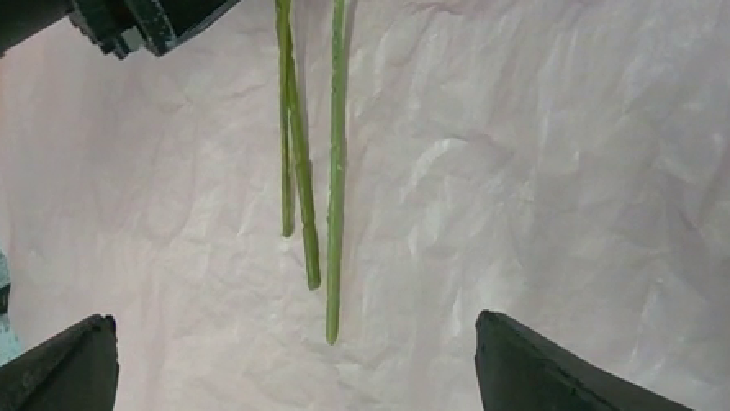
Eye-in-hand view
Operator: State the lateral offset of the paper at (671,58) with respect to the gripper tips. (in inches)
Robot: Right: 5.1 inches.
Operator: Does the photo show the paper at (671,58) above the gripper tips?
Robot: Yes.
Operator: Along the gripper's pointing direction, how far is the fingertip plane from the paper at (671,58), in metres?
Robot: 0.123 metres.
